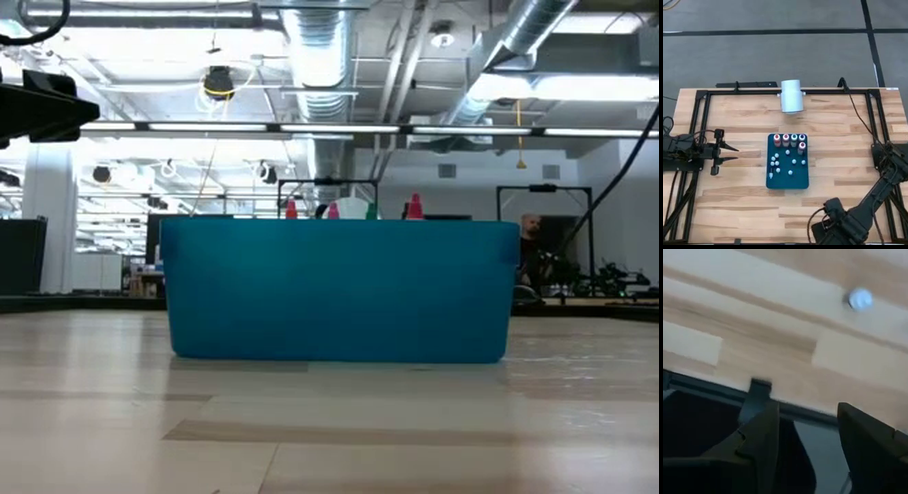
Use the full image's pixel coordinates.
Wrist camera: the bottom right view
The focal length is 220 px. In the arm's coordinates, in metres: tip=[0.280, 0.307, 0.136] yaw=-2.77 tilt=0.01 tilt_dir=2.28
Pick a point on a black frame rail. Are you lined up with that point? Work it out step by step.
Black frame rail: pixel (804, 413)
Spot straight below the gripper: (796, 340)
Offset right in the image ≈ 0.009 m
Offset up in the image ≈ -0.089 m
Image right, in the arm's axes = (cos(yaw), sin(yaw)) = (cos(-2.77), sin(-2.77)) = (-0.932, -0.363)
Image up, in the arm's axes = (-sin(yaw), cos(yaw)) = (0.363, -0.932)
Move = offset right × image right + offset up × image up = 0.009 × (-0.932, -0.363) + (-0.089) × (0.363, -0.932) = (-0.041, 0.080) m
Target = tip + move = (0.280, 0.307) + (-0.041, 0.080) = (0.239, 0.387) m
Distance to move = √((-0.041)² + 0.080²) = 0.090 m
Lined up (within 0.02 m)? 0.090 ≥ 0.02, so no
